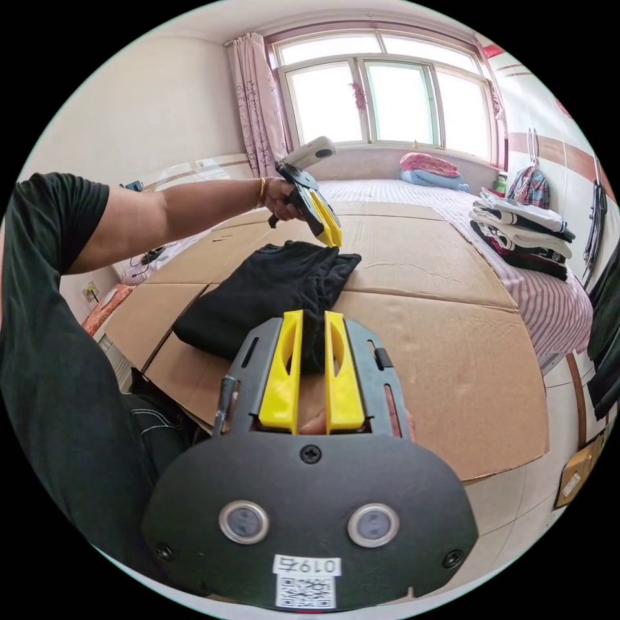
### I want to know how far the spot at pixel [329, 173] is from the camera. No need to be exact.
Estimated at 250 cm.

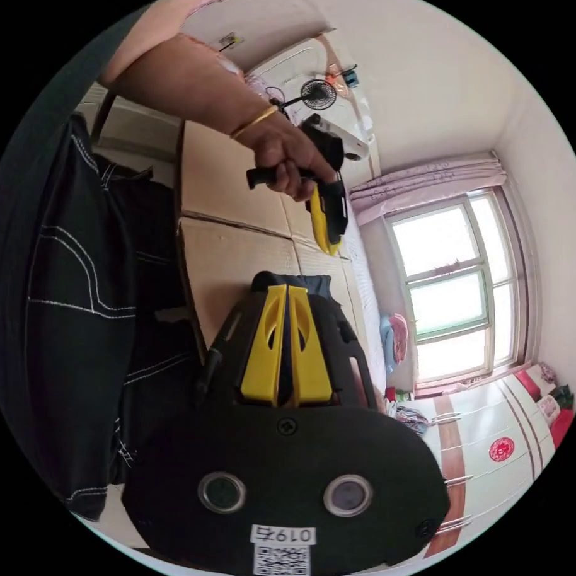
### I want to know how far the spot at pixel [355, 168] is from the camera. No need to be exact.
Estimated at 238 cm.

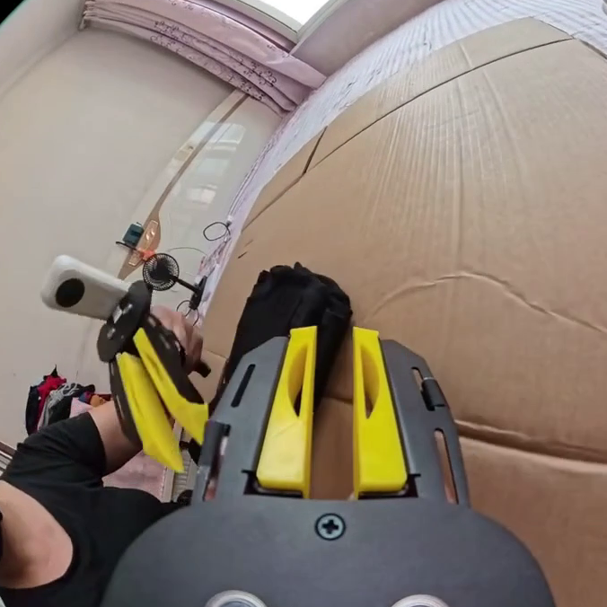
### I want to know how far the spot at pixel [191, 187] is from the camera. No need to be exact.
Estimated at 211 cm.

